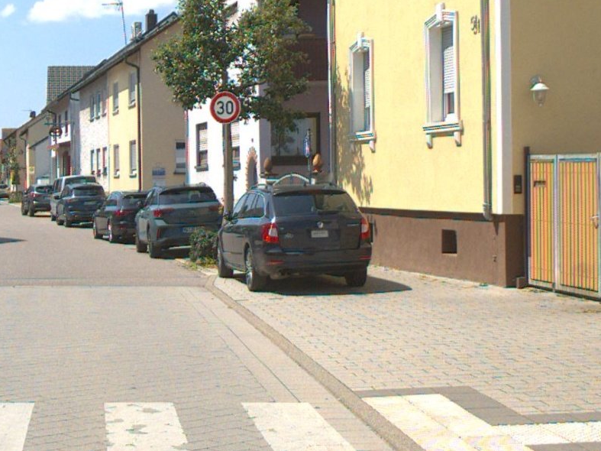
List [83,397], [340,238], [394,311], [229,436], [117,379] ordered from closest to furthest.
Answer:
[229,436] < [83,397] < [117,379] < [394,311] < [340,238]

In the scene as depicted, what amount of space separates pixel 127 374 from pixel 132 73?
41183mm

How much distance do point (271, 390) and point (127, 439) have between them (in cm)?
210

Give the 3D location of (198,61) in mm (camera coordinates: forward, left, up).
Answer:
(23970, 1994, 3051)

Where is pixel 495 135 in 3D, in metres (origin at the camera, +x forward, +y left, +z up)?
(17.68, -2.73, 1.21)

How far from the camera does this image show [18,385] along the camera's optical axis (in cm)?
962

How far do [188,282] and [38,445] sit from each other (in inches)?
513

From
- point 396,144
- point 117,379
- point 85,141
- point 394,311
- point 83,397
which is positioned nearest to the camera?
point 83,397

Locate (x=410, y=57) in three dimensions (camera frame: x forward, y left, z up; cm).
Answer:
(2069, -182, 266)

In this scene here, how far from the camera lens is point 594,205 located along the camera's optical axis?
623 inches

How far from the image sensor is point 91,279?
21.2m

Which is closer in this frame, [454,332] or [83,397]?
[83,397]

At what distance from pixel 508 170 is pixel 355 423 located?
9616 millimetres

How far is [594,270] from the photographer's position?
52.2 ft

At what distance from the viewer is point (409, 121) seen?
2083 cm

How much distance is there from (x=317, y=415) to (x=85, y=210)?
131 feet

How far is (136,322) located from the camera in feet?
47.1

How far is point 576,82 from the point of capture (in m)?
17.7

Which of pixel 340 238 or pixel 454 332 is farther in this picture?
pixel 340 238

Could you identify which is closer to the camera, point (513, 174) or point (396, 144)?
point (513, 174)

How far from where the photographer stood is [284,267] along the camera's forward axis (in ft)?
57.4

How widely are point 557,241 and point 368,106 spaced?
7186mm

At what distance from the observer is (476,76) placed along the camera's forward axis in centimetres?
1821
